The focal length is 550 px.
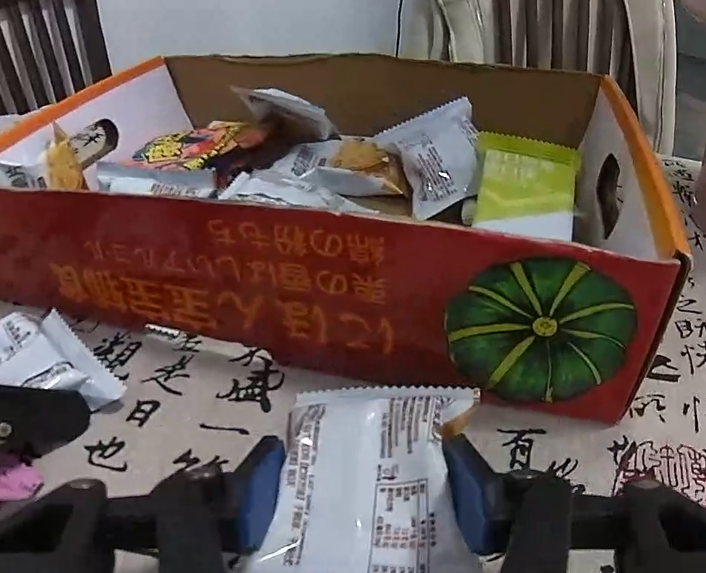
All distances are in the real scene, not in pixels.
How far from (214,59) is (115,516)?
0.357 m

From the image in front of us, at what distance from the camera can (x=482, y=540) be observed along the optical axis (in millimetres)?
89

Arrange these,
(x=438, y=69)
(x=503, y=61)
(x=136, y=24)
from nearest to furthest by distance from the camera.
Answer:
(x=438, y=69) → (x=503, y=61) → (x=136, y=24)

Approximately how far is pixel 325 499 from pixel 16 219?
174 millimetres

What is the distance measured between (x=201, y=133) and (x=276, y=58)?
0.252 feet

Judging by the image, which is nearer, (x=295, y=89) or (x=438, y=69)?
(x=438, y=69)

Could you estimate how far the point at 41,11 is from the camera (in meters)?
0.804

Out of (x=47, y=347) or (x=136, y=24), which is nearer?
(x=47, y=347)

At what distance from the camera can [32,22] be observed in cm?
78.7

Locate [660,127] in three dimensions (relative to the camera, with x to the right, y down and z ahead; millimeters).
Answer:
(602, -322, 936)

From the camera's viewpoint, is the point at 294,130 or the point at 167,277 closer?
the point at 167,277

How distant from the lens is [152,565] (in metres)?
0.129

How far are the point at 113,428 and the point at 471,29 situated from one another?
36.32 inches

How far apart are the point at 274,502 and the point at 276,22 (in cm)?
166.9

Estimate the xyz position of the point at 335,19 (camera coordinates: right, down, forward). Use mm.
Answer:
(-55, -800, 1515)

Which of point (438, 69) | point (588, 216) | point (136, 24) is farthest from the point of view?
point (136, 24)

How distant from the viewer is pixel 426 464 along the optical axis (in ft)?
0.407

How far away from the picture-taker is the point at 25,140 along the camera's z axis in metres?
0.266

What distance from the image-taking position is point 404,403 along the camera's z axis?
13.8 centimetres

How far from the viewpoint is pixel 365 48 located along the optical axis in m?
1.548

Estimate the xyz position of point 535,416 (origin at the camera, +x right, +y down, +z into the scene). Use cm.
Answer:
(6.1, 4.3, 17.4)

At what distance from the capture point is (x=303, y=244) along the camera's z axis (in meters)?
0.162

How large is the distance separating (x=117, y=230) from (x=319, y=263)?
0.252 ft
